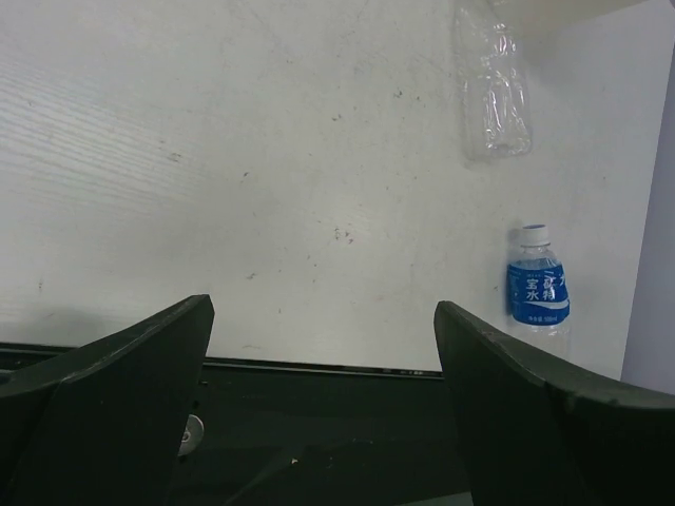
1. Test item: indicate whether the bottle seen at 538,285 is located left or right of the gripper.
right
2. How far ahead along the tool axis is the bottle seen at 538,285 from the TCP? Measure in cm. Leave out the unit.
21.0
